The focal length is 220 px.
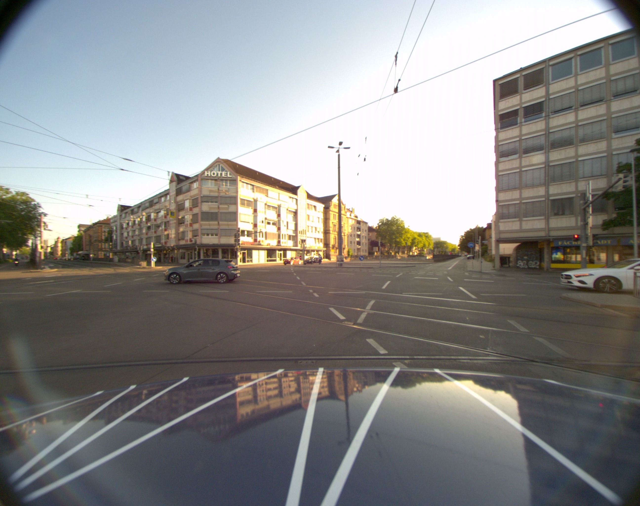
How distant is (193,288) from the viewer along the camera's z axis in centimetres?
1155

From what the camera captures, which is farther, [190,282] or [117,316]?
[190,282]

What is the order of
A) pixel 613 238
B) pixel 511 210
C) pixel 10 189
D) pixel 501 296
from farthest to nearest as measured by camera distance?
pixel 10 189
pixel 511 210
pixel 613 238
pixel 501 296

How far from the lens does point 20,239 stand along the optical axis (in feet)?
193

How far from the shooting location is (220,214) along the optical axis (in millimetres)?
41060

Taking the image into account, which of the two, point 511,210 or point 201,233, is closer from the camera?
point 511,210

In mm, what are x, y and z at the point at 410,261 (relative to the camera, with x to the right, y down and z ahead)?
(16630, 1145, 41680)

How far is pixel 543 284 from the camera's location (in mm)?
13484

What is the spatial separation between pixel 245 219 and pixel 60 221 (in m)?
23.5

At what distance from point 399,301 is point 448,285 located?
5767 millimetres

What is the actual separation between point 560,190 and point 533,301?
20098 mm

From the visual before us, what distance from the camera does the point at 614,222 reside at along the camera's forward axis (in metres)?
17.0

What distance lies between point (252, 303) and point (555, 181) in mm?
28048

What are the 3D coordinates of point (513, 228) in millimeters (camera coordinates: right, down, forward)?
(19126, -2720, 22346)

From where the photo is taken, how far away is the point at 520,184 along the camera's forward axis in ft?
72.1

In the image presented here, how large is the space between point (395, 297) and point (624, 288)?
28.8 ft

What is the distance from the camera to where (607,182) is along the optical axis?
18.7 meters

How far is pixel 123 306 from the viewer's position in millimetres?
7401

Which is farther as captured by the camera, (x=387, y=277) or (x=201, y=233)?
(x=201, y=233)

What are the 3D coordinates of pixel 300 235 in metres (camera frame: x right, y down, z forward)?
(-5.13, -4.95, 56.63)

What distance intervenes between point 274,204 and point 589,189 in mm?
45236

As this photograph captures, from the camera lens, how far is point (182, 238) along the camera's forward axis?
46.5 meters

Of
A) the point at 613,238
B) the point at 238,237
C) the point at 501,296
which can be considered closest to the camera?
the point at 501,296
